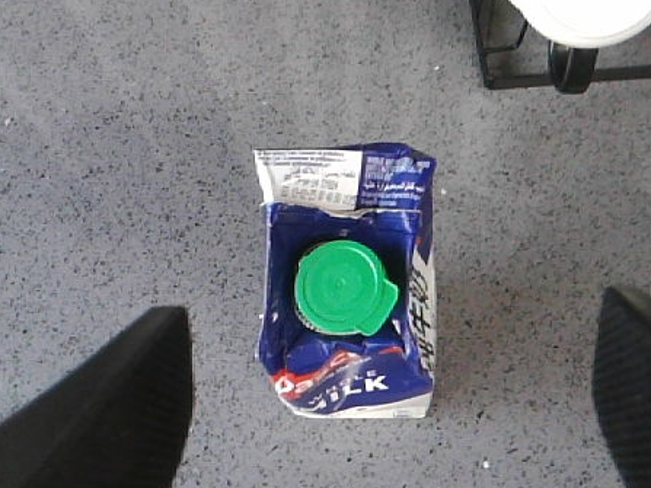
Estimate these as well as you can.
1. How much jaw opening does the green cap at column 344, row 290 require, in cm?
3.5 centimetres
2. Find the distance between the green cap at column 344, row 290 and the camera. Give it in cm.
23.9 centimetres
